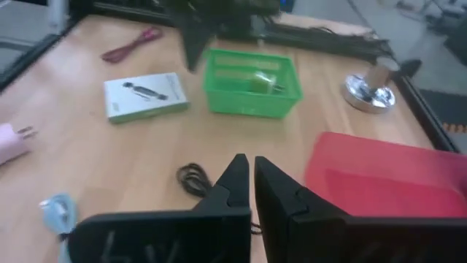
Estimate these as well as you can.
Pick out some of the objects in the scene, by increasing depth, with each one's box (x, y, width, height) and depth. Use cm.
1. light blue cable: [39, 194, 38, 69]; 24.6 cm
2. black cable: [176, 163, 86, 72]; 30.5 cm
3. white box: [104, 72, 85, 51]; 36.5 cm
4. green plastic basket: [204, 49, 99, 69]; 43.9 cm
5. dark pink cable: [101, 27, 62, 37]; 44.7 cm
6. silver metal stand: [341, 57, 58, 56]; 45.0 cm
7. silver metal stand: [47, 0, 22, 35]; 47.0 cm

